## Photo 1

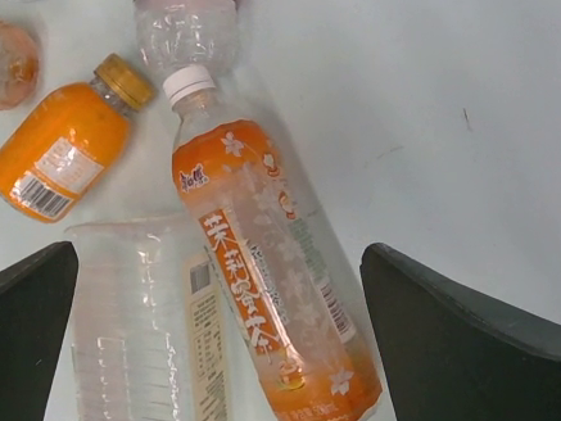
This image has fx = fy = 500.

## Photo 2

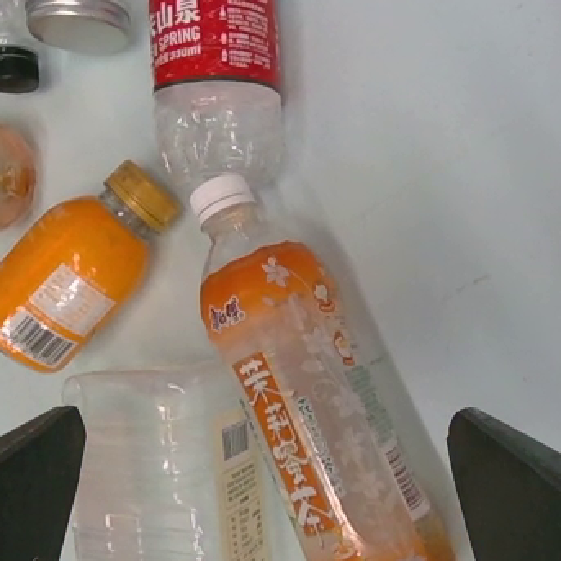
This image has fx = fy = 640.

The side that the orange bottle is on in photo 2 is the left.
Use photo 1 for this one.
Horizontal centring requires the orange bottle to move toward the right.
